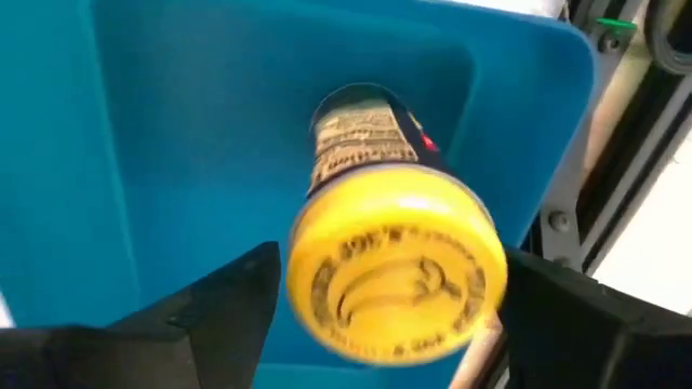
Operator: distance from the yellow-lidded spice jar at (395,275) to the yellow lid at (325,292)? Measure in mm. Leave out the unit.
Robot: 15
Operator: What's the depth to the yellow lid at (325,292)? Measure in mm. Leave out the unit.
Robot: 73
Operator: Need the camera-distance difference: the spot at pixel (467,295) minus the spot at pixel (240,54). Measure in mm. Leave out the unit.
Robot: -79
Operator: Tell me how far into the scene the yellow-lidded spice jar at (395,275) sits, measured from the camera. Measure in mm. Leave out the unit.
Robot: 72
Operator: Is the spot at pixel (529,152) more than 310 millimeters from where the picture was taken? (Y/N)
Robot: N
